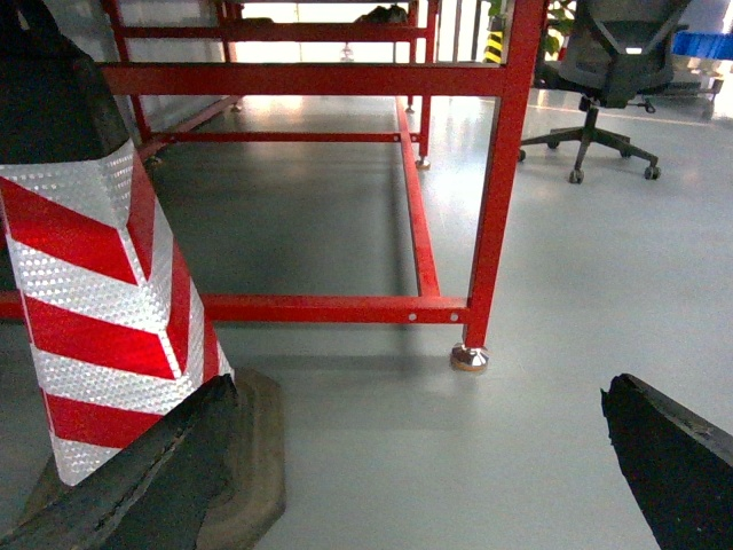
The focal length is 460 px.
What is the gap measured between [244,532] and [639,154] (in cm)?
217.2

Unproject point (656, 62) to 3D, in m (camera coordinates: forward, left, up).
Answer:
(1.782, -1.102, 0.870)

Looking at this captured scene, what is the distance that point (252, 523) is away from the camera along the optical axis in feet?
2.08

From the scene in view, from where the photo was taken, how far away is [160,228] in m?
0.57

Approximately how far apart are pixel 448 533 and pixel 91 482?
0.69 metres

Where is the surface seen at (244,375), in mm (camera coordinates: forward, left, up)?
(870, 248, -173)

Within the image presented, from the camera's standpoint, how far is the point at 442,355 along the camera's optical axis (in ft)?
3.19

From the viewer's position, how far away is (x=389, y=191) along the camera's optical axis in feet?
5.95

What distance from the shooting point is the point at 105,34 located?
1762 millimetres

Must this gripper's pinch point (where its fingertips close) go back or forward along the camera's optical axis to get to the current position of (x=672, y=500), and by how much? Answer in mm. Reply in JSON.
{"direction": "back", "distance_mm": 21}

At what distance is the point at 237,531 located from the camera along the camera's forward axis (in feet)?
2.04

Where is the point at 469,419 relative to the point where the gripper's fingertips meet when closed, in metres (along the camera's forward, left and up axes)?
(0.728, -0.161, -0.223)

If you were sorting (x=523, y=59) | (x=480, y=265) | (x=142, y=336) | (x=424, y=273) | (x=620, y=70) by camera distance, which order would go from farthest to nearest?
1. (x=620, y=70)
2. (x=424, y=273)
3. (x=480, y=265)
4. (x=523, y=59)
5. (x=142, y=336)

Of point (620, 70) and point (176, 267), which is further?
point (620, 70)

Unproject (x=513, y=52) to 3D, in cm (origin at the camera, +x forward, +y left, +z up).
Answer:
(62.0, -18.9, 31.6)

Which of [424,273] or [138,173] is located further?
[424,273]

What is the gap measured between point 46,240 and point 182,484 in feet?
1.65

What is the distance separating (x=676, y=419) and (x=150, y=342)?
1.819 ft

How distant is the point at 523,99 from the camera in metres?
0.66

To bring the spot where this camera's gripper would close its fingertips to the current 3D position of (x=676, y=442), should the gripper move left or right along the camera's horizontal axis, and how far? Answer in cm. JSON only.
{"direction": "right", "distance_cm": 4.4}

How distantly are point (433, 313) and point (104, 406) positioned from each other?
0.55 metres

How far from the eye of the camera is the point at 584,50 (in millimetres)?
1799

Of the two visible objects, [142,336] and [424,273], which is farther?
[424,273]

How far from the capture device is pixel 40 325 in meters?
0.50

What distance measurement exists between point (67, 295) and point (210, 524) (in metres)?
0.36

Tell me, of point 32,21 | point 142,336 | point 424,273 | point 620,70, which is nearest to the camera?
point 32,21

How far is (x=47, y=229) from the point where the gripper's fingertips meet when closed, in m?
0.50
